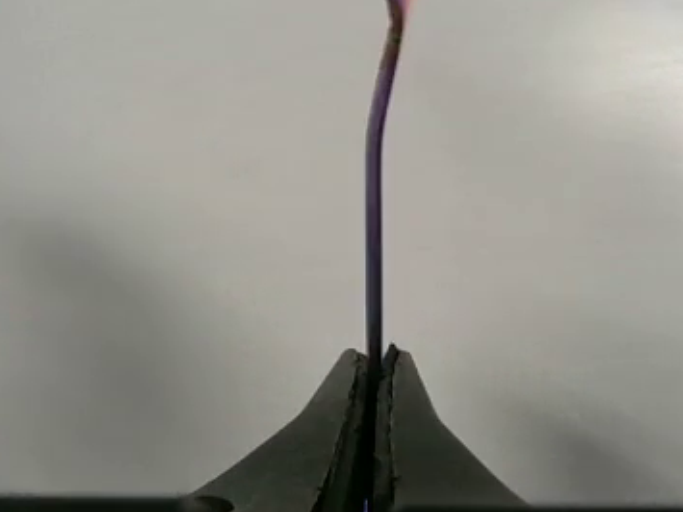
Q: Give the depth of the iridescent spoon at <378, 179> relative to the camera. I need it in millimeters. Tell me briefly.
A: The distance from the camera to the iridescent spoon at <378, 179> is 275 millimeters.
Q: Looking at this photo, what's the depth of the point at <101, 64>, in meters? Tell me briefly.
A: In camera coordinates, the point at <101, 64> has a depth of 0.340 meters.
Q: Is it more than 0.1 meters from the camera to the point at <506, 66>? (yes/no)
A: yes
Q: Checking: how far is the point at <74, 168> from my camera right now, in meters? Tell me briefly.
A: Seen from the camera, the point at <74, 168> lies at a depth of 0.349 meters.
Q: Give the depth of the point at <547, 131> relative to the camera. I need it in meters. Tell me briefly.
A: Looking through the camera, the point at <547, 131> is about 0.243 meters away.
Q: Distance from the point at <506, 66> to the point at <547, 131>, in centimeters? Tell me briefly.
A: From the point at <547, 131> to the point at <506, 66> it is 2.6 centimeters.
